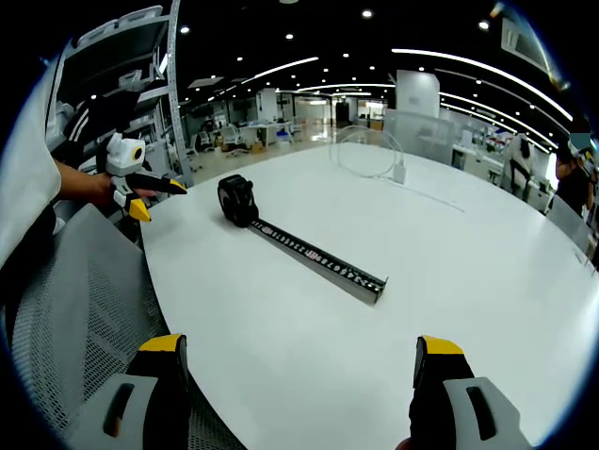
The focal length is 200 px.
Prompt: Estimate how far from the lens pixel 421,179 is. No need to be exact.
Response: I'd say 53 cm.

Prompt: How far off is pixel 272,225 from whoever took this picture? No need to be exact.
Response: Its depth is about 32 cm.

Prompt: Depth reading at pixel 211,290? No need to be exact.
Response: It's 23 cm away.

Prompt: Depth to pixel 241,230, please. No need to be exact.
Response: 34 cm or so.

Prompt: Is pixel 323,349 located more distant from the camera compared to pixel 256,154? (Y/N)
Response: N

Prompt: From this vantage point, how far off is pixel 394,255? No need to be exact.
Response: About 26 cm.

